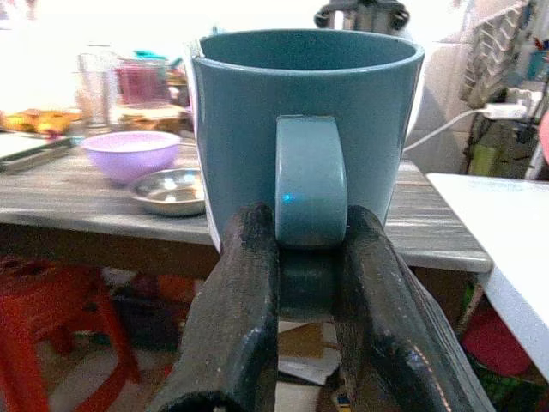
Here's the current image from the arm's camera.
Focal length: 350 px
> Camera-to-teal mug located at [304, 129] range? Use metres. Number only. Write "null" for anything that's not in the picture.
0.083
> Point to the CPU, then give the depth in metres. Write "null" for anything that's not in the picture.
null
